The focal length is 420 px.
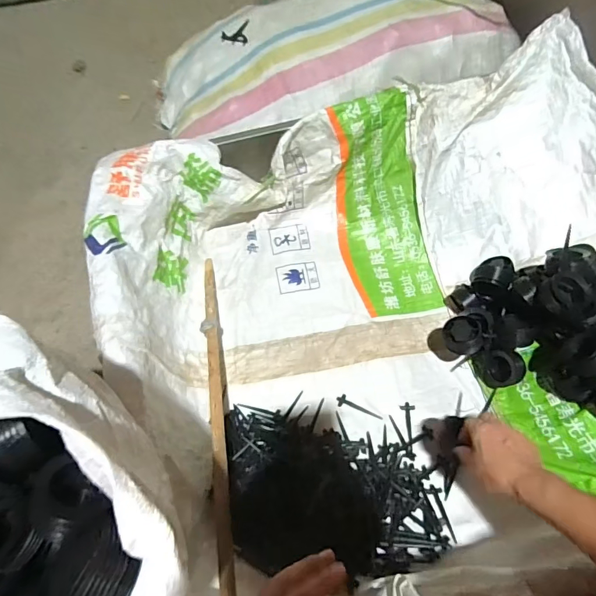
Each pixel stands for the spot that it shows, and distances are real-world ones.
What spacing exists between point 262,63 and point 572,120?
2.112 feet

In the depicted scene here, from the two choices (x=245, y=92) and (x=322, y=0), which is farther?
(x=322, y=0)

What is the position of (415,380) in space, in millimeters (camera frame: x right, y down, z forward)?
(201, 142, 723)

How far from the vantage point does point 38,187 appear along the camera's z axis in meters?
1.11

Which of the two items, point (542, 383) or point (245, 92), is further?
point (245, 92)

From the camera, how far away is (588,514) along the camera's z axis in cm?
35.2

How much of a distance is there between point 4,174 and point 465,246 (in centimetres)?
117.3

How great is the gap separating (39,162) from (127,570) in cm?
124.6

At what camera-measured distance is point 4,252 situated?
100.1 cm

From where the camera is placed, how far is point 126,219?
736 millimetres

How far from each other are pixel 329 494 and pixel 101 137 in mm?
1181

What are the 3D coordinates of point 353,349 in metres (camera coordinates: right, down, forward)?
(0.100, 0.093, 0.760)

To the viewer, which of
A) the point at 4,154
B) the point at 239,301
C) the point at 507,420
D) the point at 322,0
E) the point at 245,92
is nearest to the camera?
the point at 507,420

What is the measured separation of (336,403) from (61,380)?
1.600 feet

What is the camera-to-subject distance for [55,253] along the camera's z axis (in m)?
1.03

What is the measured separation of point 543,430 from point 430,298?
0.966ft

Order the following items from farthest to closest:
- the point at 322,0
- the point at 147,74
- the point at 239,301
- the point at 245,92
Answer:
the point at 147,74, the point at 322,0, the point at 245,92, the point at 239,301

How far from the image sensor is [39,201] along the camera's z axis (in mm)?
1082

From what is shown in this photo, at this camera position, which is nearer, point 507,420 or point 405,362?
point 507,420

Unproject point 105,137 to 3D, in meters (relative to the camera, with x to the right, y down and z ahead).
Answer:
(-0.565, -0.473, 1.237)

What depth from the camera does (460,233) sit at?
0.82 meters

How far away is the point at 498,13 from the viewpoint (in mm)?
987

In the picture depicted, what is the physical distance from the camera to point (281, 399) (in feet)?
2.35
